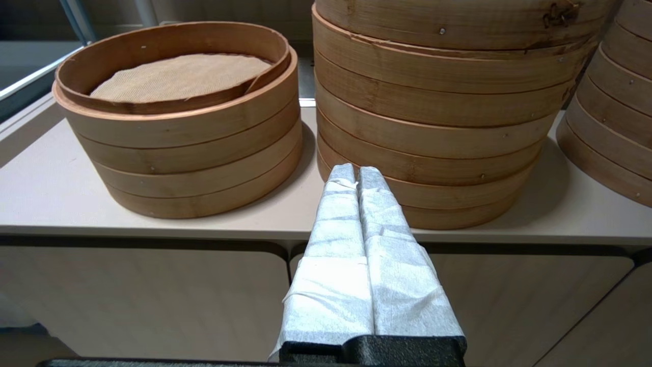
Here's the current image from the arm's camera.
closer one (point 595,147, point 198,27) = point 595,147
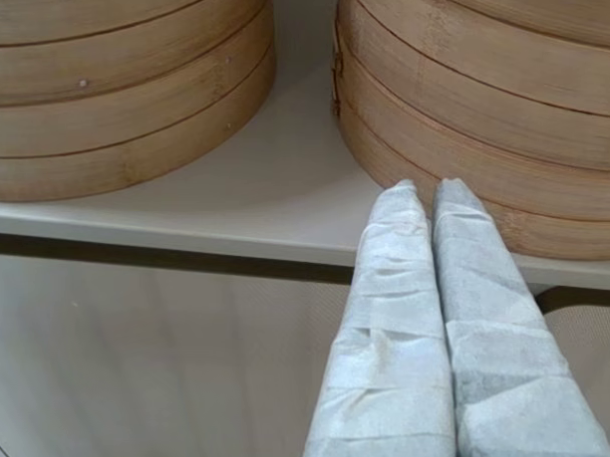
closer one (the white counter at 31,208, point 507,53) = point 507,53
